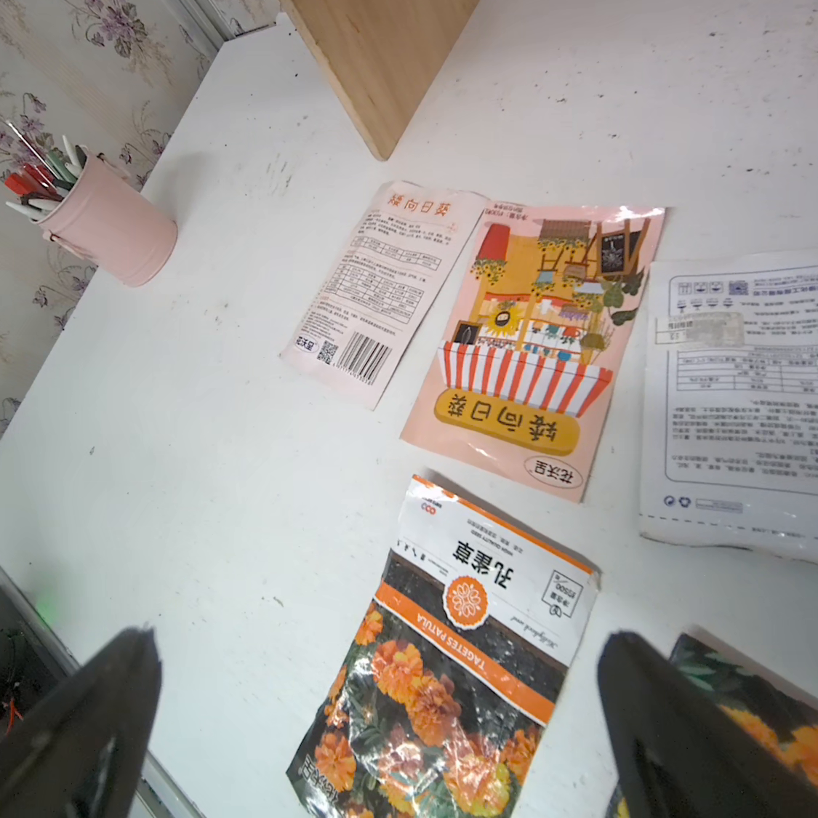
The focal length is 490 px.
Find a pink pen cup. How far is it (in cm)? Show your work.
Pixel: (108, 225)
Edge pixels: (87, 259), (140, 195)
Apparent size = √((140 − 87)² + (259 − 195)²) = 83 px
Real size ≈ 8.6 cm
Depth = focal length × real size / apparent size = 490 × 8.6 / 83 = 50.8 cm
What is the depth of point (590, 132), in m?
0.346
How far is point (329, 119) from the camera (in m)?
0.518
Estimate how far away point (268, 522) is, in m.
0.349
